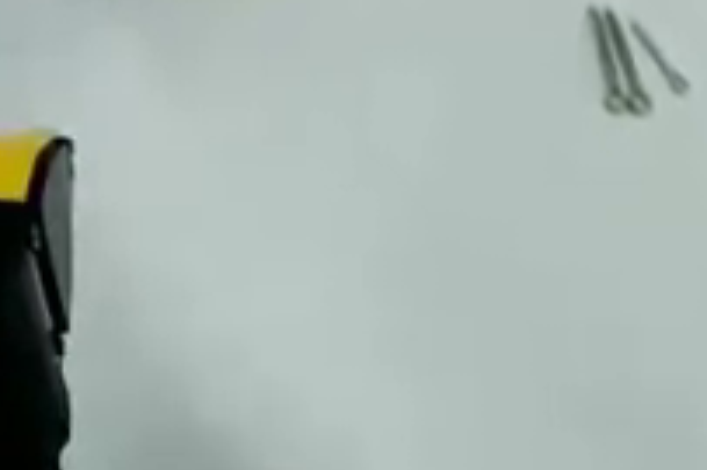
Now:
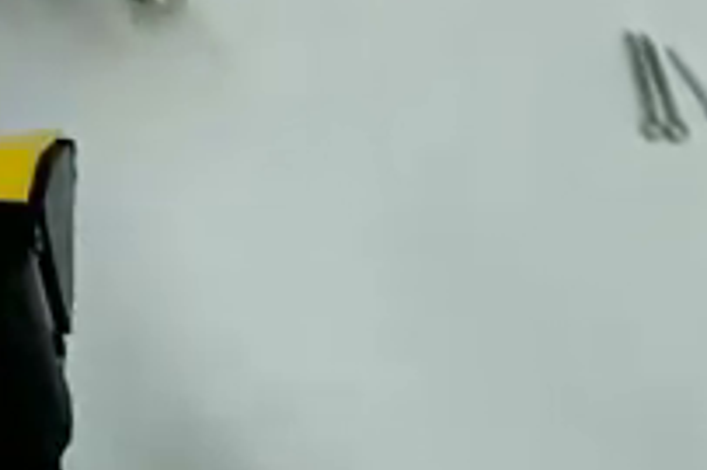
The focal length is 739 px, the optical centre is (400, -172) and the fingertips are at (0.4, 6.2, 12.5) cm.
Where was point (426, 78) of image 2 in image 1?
[391, 59]
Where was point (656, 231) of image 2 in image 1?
[625, 209]
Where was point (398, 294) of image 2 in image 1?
[368, 278]
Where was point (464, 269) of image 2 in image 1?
[432, 251]
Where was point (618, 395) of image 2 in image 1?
[592, 380]
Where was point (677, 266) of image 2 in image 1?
[648, 245]
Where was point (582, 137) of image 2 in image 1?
[553, 119]
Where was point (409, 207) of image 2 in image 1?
[376, 189]
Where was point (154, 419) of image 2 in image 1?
[153, 416]
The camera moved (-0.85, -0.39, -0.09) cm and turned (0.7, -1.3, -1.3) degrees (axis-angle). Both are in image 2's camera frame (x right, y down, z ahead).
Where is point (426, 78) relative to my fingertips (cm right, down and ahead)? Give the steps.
In image 1: (391, 59)
Lens distortion: small
With the camera's turn undone = (391, 59) rotated by (-0.7, 1.3, 1.3) degrees = (402, 69)
Shift in x = 402 − 426 = -24 px
Pixels from centre = 402 − 400 = 2 px
Depth = (focal length × move right − pixels from centre × move ahead) / shift = (739 × (-0.85) − 2 × (-0.09)) / (-24) = (-628.15 − (-0.18)) / (-24) = -627.97 / (-24) = 26.2 cm
Right of the camera ≈ 1.0 cm
Down from the camera ≈ 9.2 cm
From the fingertips = (right, down, depth) − fingertips = (1.0, 9.2, 26.2) − (0.4, 6.2, 12.5) = (0.6, 3.0, 13.7) cm
Between the fingers? no
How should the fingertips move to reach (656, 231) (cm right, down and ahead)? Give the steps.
In image 1: (625, 209)
Lens distortion: too large to triangulate
Depth by eye ≈ 19.5 cm
Right of the camera ≈ 8.0 cm
Down from the camera ≈ 12.5 cm
From the fingertips = (right, down, depth) − fingertips = (8.0, 12.5, 19.5) − (0.4, 6.2, 12.5) = (7.6, 6.3, 7.0) cm
Between the fingers? no
